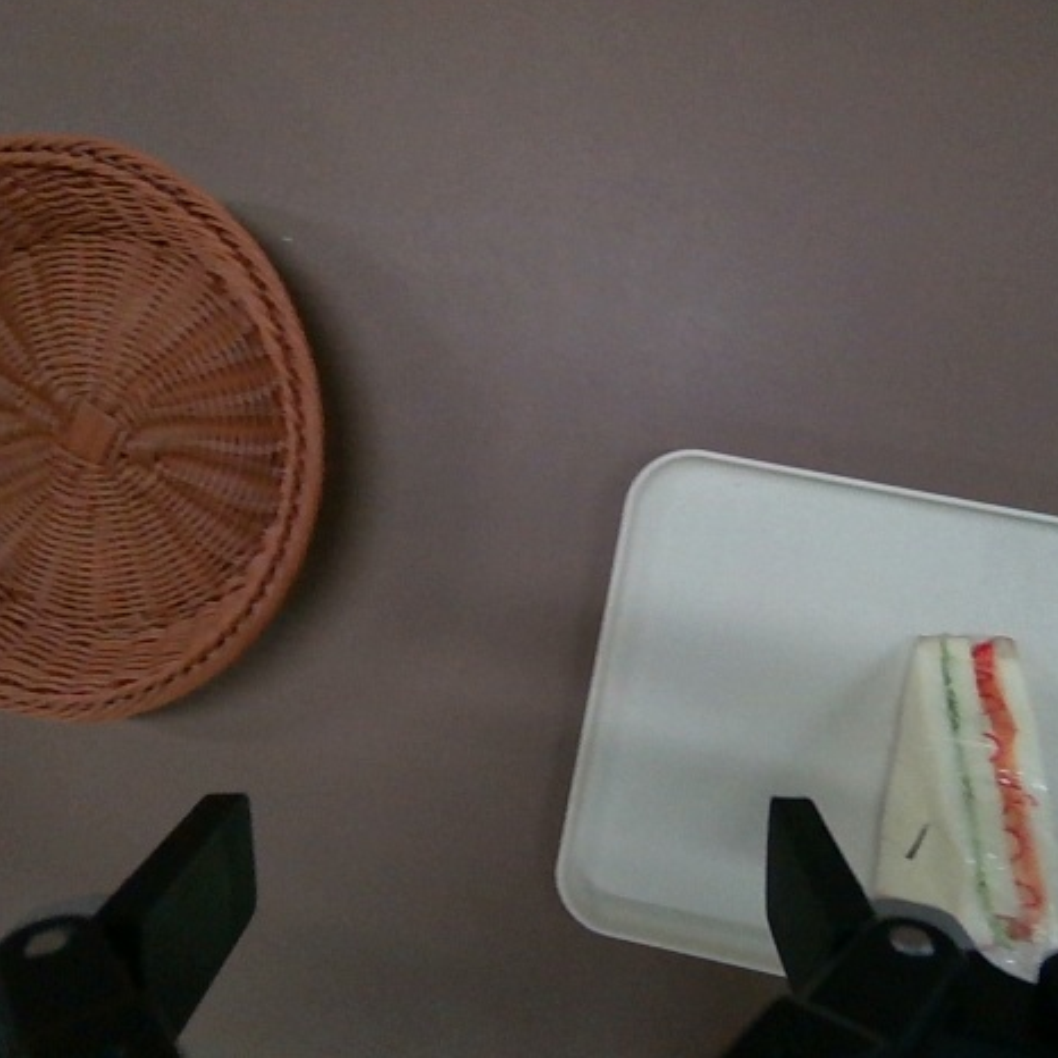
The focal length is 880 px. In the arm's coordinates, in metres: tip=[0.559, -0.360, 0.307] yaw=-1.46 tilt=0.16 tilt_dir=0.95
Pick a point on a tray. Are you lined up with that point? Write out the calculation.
Tray: at (775, 591)
Where the gripper would land: (627, 590)
Gap right in the image: about 0.077 m
Gap up in the image: about 0.001 m
Image right, in the arm's axes = (cos(yaw), sin(yaw)) = (cos(-1.46), sin(-1.46)) = (0.111, -0.994)
Image up, in the arm's axes = (-sin(yaw), cos(yaw)) = (0.994, 0.111)
Move = gap right * image right + gap up * image up = 0.077 * (0.111, -0.994) + 0.001 * (0.994, 0.111) = (0.010, -0.076) m
Target = tip + move = (0.559, -0.360) + (0.010, -0.076) = (0.569, -0.436) m
Length of the move = sqrt(0.010^2 + (-0.076)^2) = 0.077 m
Lined up (within 0.02 m)? 0.077 >= 0.02, so no
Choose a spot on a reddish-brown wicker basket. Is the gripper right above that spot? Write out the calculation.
Reddish-brown wicker basket: at (89, 443)
Where the gripper would land: (627, 590)
Gap right in the image: about -0.296 m
Gap up in the image: about 0.081 m
Image right, in the arm's axes = (cos(yaw), sin(yaw)) = (cos(-1.46), sin(-1.46)) = (0.111, -0.994)
Image up, in the arm's axes = (-sin(yaw), cos(yaw)) = (0.994, 0.111)
Move = gap right * image right + gap up * image up = -0.296 * (0.111, -0.994) + 0.081 * (0.994, 0.111) = (0.048, 0.303) m
Target = tip + move = (0.559, -0.360) + (0.048, 0.303) = (0.607, -0.057) m
Length of the move = sqrt(0.048^2 + 0.303^2) = 0.307 m
Lined up (within 0.02 m)? 0.307 >= 0.02, so no
